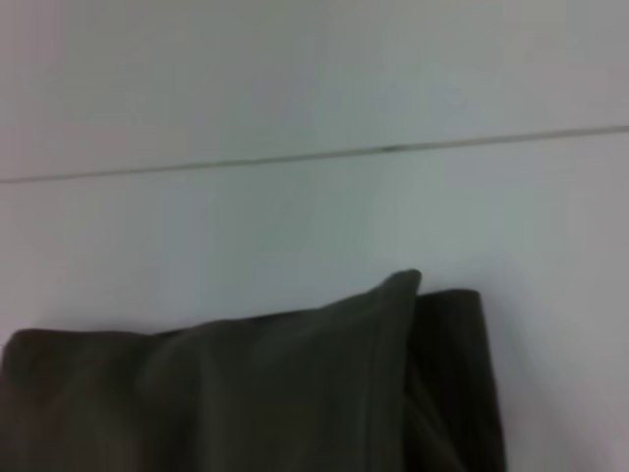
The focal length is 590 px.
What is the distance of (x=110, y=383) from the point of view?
30.2cm

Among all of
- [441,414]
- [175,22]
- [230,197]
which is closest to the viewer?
[441,414]

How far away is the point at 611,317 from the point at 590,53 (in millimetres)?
160

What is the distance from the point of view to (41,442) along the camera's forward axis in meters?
0.301

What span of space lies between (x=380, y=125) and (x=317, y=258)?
9.6 cm

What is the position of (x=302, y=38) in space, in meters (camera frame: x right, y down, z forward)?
(-0.014, -0.145, 0.435)

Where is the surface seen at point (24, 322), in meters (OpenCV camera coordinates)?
(-0.191, 0.054, 0.386)

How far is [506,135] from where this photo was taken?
32.9cm

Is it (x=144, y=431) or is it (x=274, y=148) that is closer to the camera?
(x=144, y=431)

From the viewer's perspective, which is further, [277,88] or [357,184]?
[277,88]

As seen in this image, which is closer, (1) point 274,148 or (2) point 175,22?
(1) point 274,148

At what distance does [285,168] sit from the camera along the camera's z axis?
375mm

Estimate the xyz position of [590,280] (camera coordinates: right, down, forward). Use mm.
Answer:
(122, 20, 272)

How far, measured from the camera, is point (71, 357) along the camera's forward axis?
326mm

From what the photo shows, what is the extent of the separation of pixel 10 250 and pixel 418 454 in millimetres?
328

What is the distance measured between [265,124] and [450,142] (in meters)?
0.129

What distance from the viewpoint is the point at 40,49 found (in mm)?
563

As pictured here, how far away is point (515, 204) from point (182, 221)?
20.5 cm

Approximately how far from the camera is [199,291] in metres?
0.349

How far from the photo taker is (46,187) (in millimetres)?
452

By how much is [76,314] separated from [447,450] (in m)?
0.244

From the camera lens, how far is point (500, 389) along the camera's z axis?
0.857ft

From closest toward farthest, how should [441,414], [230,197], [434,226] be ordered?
1. [441,414]
2. [434,226]
3. [230,197]
